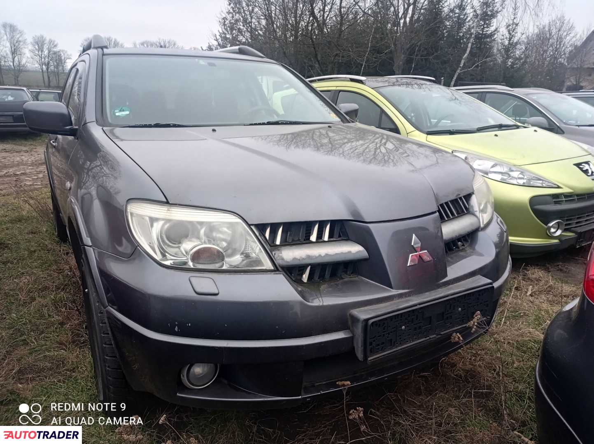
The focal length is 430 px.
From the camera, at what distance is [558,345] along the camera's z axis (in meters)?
1.31

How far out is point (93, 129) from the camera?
2094 mm

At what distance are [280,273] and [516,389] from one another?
1.39 metres

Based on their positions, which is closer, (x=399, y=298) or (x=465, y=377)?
(x=399, y=298)

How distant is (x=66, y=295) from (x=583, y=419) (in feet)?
9.21

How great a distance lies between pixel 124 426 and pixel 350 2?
45.1 feet

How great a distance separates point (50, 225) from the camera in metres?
4.39

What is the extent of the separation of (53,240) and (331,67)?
11.5 metres

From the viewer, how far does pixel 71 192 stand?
7.06 feet

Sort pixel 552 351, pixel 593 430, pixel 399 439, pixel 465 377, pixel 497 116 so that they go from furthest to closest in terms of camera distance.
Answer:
pixel 497 116 > pixel 465 377 > pixel 399 439 > pixel 552 351 > pixel 593 430

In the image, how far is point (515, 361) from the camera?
2215mm

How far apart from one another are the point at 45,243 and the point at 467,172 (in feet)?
11.4

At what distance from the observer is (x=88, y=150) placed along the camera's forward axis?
2008mm

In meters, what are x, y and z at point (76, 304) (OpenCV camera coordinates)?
(-1.36, 0.51, 2.66)

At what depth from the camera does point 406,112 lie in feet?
13.8

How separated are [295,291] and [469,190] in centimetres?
105

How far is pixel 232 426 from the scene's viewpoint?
180 centimetres

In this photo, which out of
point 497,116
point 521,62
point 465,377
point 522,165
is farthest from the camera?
point 521,62

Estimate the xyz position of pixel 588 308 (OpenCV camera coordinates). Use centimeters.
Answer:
(85, 25, 125)

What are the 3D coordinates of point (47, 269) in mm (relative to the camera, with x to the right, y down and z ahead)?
(-1876, 358, 3248)

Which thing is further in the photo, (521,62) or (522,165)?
(521,62)

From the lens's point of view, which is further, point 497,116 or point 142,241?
point 497,116

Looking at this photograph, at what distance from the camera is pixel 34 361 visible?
2.15 meters
